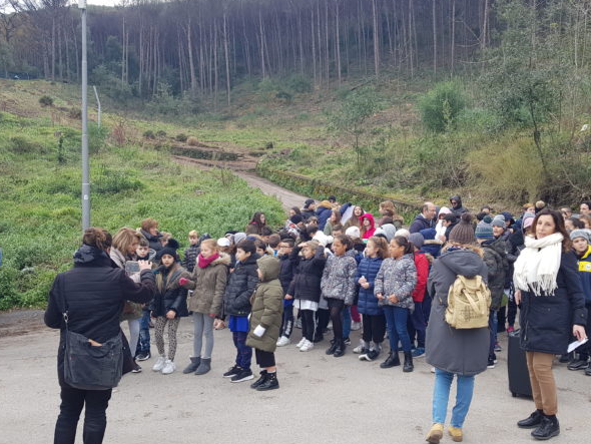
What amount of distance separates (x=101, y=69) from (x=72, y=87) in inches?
311

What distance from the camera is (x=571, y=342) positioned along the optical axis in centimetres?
618

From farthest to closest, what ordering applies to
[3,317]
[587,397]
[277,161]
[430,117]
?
1. [277,161]
2. [430,117]
3. [3,317]
4. [587,397]

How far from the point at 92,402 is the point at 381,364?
167 inches

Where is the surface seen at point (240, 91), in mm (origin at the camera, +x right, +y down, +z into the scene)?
(-7228, -17347, 80666)

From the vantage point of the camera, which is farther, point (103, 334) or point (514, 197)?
point (514, 197)

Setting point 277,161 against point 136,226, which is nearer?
point 136,226

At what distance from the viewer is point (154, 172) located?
29.3 m

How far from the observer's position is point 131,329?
8000 mm

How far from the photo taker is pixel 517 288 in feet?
18.0

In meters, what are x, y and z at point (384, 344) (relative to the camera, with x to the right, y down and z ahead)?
(1.38, 1.90, 9.14)

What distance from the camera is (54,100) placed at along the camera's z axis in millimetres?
54544

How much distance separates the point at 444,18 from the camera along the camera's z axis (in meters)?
74.0

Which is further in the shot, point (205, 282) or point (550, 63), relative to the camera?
point (550, 63)

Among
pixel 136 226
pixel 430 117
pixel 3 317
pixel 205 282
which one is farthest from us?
pixel 430 117

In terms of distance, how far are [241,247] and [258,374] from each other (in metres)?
1.66

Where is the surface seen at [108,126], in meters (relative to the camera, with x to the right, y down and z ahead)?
(-12.61, -6.42, 41.33)

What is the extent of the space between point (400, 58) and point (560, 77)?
5611 centimetres

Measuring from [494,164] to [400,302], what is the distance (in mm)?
14977

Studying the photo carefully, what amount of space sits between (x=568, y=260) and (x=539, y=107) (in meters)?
15.3

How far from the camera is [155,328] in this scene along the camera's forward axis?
8.09 metres

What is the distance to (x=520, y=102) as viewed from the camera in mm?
19017

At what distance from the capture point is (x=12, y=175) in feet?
84.8
